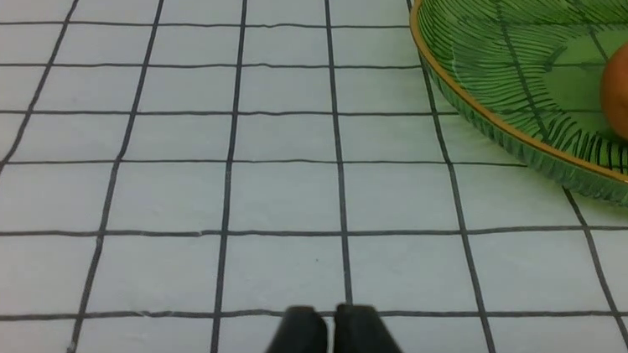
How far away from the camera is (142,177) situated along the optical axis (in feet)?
1.03

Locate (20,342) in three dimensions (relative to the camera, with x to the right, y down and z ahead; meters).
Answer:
(-0.097, 0.055, 0.251)

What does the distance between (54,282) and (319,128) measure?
0.13 meters

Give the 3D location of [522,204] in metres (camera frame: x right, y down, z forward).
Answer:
(0.085, 0.011, 0.310)

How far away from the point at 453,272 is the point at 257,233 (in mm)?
75

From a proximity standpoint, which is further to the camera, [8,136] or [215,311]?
[8,136]

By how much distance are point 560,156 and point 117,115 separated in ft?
0.63

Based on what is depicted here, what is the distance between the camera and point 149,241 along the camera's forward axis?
0.942 ft

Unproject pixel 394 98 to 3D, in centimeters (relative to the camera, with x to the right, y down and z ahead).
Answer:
(3.9, -3.7, 36.2)

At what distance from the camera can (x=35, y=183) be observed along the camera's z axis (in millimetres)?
309

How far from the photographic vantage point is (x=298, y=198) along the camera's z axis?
308 mm

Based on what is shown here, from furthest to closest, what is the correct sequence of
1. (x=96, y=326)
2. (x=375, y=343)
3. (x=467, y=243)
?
(x=467, y=243)
(x=96, y=326)
(x=375, y=343)

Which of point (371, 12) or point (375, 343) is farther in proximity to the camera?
point (371, 12)

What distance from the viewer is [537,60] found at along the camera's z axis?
385 millimetres

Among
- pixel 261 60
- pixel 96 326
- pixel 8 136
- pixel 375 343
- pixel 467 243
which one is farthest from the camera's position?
pixel 261 60

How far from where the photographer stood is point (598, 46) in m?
0.40

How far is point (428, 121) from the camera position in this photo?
1.145 feet

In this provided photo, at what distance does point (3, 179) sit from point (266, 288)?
0.398 ft

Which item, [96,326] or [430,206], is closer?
[96,326]

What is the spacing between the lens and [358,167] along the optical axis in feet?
1.06

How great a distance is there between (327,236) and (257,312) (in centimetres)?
4.5

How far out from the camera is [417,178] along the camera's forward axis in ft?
1.05

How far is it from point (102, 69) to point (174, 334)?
167 millimetres
